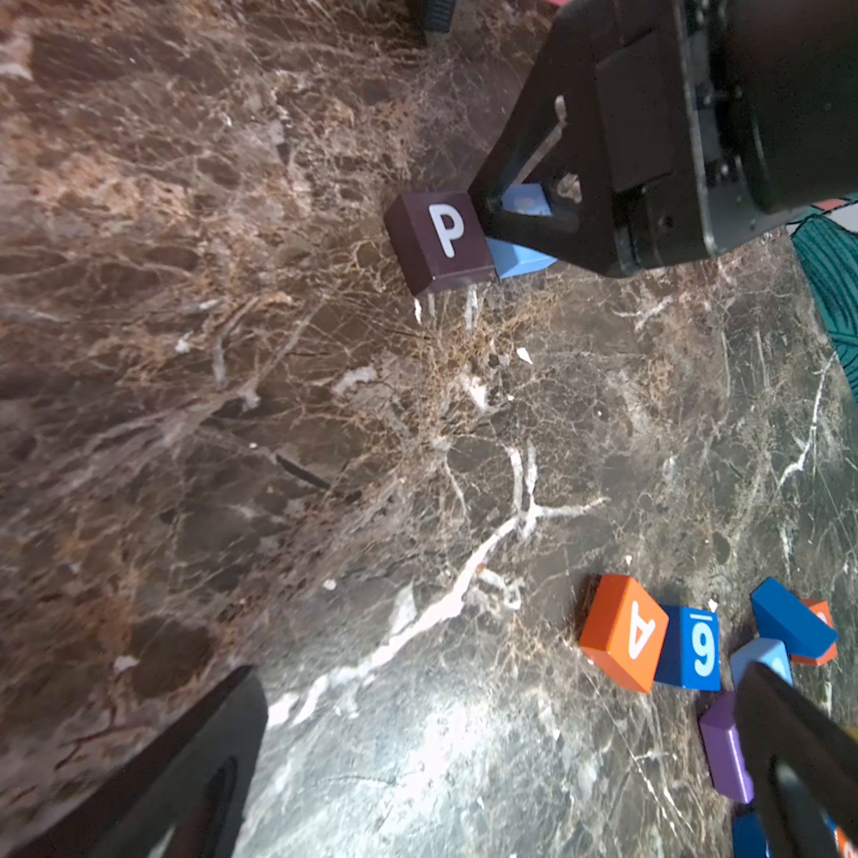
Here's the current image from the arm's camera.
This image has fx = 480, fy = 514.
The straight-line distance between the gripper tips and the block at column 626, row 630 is 102 millimetres.
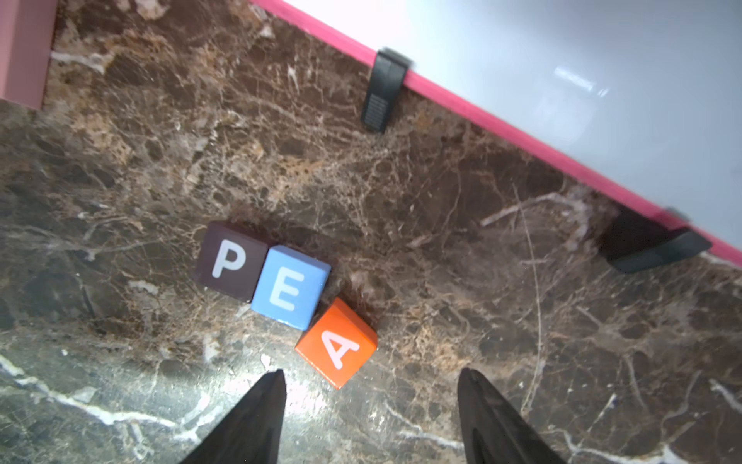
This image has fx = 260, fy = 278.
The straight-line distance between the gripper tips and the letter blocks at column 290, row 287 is 56 millimetres.
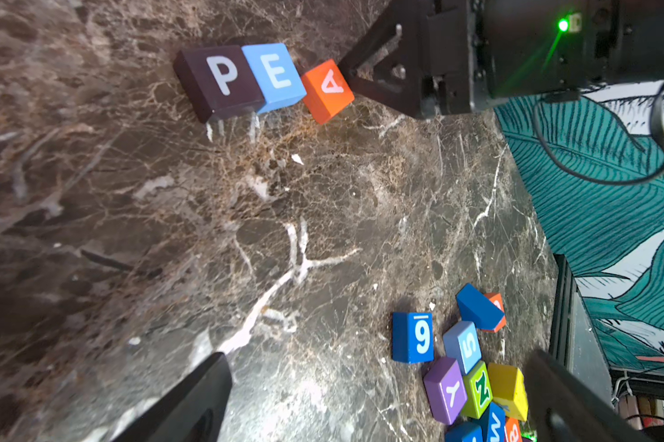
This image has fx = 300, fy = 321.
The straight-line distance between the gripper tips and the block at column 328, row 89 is 154 millimetres.
